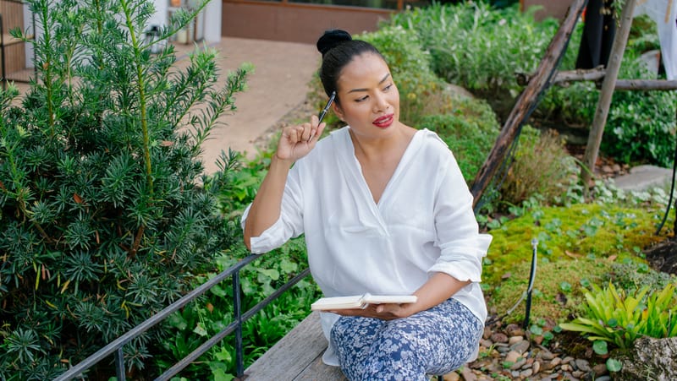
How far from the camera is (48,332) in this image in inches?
103

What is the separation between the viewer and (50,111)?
2.48 metres

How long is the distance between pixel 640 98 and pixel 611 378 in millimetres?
5143

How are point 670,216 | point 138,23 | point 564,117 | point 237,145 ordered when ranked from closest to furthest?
1. point 138,23
2. point 670,216
3. point 237,145
4. point 564,117

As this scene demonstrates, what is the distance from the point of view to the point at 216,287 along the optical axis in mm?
3797

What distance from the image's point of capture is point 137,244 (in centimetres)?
262

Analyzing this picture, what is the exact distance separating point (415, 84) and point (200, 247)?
4.61m

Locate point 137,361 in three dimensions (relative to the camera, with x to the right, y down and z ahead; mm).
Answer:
(-774, 658, 2807)

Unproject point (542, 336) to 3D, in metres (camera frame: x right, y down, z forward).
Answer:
(1.02, 0.73, 3.66)

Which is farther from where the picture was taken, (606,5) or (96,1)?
(606,5)

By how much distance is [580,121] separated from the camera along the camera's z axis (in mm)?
8320

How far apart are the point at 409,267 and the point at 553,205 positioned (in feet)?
11.6

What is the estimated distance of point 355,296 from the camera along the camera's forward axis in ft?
7.27

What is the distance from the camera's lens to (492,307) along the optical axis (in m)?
4.08

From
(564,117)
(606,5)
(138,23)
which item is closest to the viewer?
(138,23)

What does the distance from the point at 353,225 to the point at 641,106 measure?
233 inches

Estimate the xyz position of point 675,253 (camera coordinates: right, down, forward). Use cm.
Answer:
(192, 36, 416)

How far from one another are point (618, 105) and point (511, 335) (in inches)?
184

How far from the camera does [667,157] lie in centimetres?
754

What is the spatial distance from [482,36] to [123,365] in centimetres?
812

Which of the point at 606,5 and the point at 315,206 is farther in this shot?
the point at 606,5

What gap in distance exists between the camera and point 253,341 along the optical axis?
12.1ft

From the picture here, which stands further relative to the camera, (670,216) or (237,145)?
(237,145)
